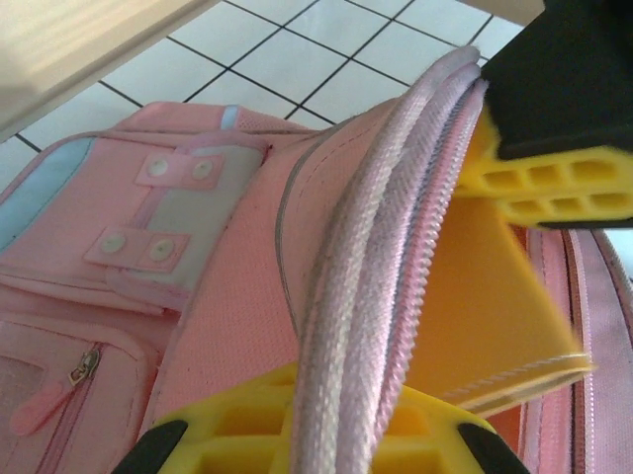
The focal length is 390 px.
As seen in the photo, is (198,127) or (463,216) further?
(198,127)

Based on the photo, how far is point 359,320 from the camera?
62 millimetres

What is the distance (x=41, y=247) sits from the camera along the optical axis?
0.922 feet

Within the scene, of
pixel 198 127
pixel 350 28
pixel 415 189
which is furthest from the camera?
pixel 350 28

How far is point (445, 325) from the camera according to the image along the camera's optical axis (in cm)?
11.8

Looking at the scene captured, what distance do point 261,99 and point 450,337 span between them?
36.3 cm

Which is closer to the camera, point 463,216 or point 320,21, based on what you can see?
point 463,216

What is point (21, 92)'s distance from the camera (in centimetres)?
39.8

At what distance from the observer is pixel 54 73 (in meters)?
0.414

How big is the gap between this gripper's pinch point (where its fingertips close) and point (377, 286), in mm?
40

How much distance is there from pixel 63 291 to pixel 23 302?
0.095 ft

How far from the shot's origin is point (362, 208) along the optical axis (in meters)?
0.069

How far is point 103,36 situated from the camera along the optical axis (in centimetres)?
43.6

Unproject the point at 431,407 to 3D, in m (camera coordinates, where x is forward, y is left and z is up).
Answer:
(0.069, -0.021, -0.030)

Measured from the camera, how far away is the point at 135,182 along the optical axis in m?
0.309

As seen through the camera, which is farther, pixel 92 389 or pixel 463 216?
pixel 92 389

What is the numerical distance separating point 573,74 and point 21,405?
1.025 ft

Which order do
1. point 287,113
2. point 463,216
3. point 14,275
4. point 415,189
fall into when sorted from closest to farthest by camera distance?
point 415,189 < point 463,216 < point 14,275 < point 287,113

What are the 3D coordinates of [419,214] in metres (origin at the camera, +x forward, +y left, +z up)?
(0.071, -0.019, 0.004)

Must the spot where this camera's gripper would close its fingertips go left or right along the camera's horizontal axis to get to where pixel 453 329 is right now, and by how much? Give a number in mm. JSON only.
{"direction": "right", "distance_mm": 40}

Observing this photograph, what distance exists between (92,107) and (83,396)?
11.77 inches

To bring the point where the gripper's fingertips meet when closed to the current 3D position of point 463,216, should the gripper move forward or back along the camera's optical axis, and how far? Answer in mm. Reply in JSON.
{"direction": "forward", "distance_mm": 41}

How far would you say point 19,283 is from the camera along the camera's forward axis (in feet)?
0.879

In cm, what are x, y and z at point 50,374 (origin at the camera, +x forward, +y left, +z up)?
(24.4, 16.6, -8.6)

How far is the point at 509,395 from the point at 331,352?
71 mm

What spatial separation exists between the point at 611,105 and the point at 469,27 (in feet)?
1.598

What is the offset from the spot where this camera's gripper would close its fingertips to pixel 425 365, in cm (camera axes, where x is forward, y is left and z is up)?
(2.0, -3.1, -0.3)
